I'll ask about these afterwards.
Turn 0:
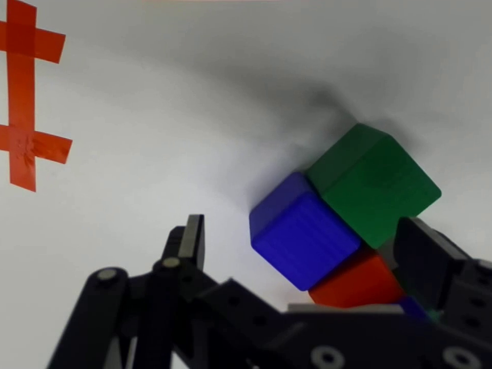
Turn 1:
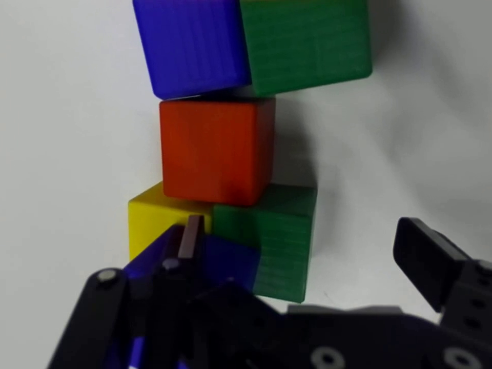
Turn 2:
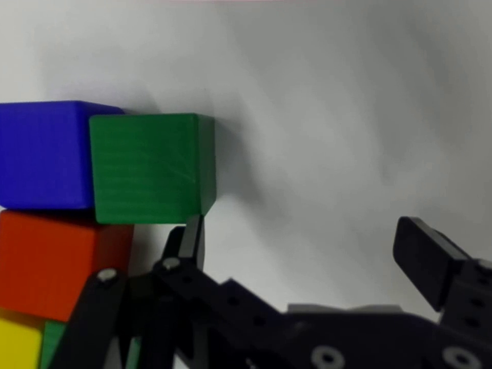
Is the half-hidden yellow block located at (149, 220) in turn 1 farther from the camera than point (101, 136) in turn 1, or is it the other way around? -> Point (101, 136) in turn 1
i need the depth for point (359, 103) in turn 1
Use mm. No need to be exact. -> About 196 mm
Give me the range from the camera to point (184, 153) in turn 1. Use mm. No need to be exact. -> About 175 mm
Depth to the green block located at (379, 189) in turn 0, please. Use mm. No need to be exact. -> About 202 mm
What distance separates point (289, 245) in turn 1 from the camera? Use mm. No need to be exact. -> About 176 mm
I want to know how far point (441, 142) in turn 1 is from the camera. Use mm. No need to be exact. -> About 192 mm
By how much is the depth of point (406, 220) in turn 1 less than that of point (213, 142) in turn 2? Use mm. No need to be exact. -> 38 mm
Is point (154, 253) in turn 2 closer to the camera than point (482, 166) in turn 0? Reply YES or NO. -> YES
